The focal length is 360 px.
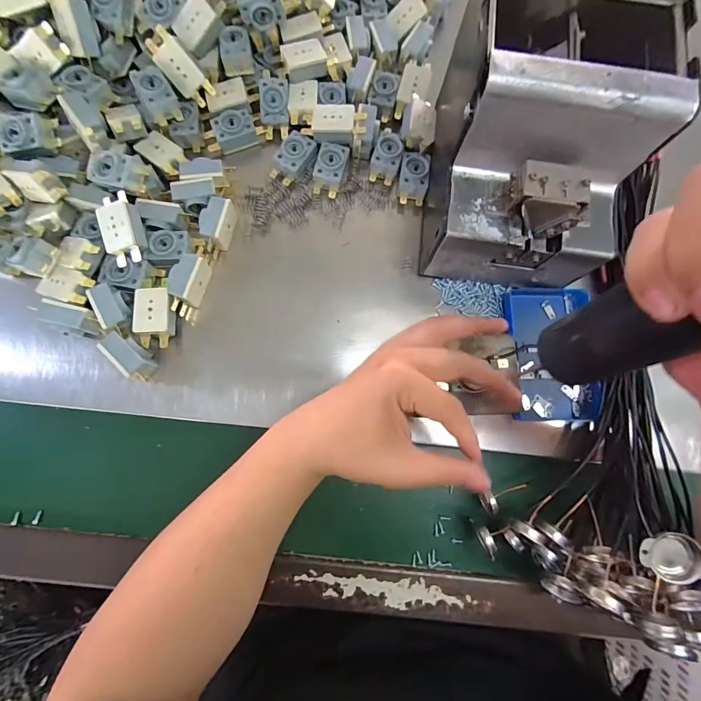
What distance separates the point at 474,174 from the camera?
10.38 inches

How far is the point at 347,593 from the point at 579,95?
38.0 cm

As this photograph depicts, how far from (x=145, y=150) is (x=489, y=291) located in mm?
333

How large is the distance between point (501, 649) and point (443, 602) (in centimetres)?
5.4

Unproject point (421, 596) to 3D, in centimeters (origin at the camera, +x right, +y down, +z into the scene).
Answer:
(5.9, 20.4, 30.2)

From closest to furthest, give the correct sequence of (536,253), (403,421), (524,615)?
(403,421)
(536,253)
(524,615)

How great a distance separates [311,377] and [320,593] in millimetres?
178

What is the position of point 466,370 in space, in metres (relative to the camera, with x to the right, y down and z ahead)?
(0.077, 0.013, 0.241)

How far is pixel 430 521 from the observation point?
1.034 ft

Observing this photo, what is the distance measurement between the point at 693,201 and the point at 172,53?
1.286 feet

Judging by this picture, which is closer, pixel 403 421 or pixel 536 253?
pixel 403 421

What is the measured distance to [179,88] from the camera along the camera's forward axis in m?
0.330

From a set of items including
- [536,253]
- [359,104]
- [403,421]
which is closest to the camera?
[403,421]

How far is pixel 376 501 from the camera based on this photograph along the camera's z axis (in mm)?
319

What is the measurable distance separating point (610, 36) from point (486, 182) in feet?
0.403

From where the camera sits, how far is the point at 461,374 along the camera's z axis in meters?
0.239

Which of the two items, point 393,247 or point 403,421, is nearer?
point 403,421

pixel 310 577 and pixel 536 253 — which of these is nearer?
pixel 536 253

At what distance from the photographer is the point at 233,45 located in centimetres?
32.5

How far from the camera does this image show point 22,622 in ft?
2.204

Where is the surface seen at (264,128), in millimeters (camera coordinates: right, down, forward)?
(-83, -214, 352)

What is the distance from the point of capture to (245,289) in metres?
0.331

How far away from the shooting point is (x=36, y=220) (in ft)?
0.995
